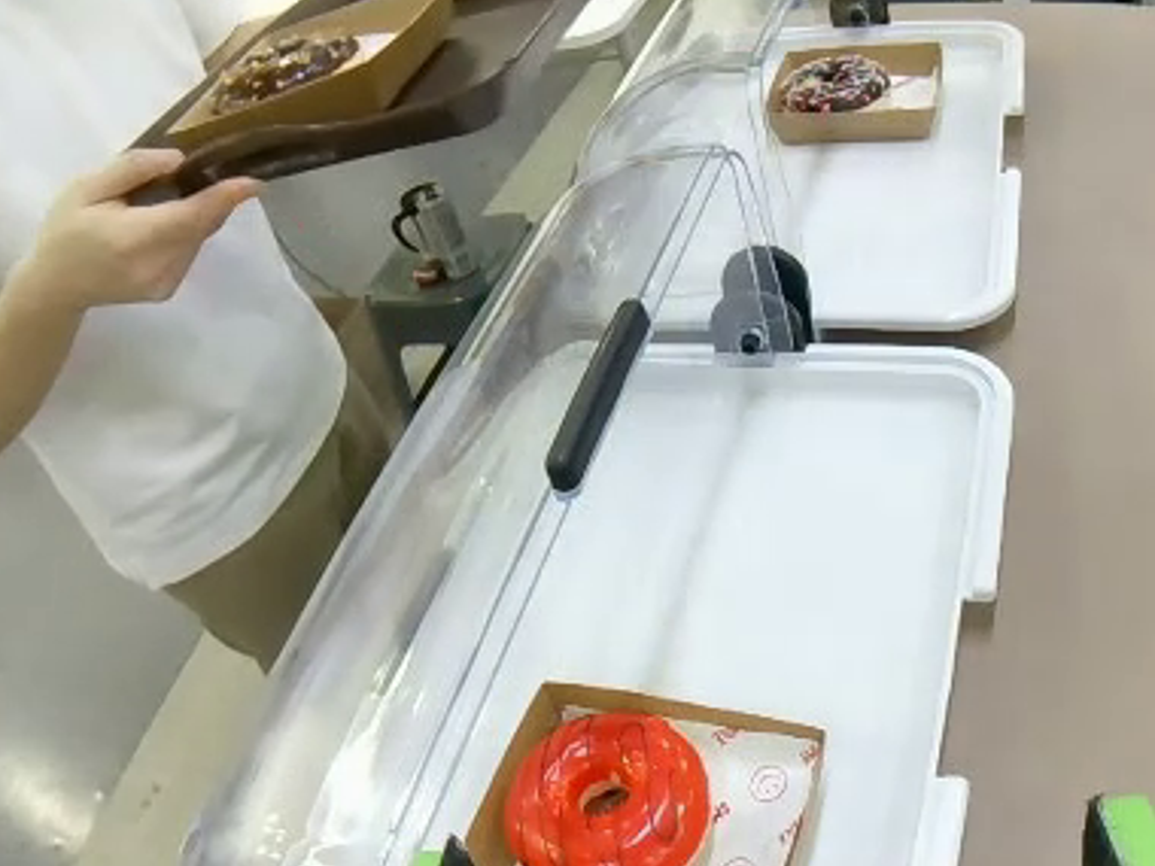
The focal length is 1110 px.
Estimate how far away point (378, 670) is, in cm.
36.5
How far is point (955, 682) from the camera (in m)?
0.516
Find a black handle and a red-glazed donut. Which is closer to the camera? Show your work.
Black handle: pixel (609, 369), depth ≈ 40.5 cm
Red-glazed donut: pixel (609, 815), depth ≈ 46.8 cm
Depths: 40.5 < 46.8
Closer to the camera: black handle
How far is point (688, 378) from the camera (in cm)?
68.4
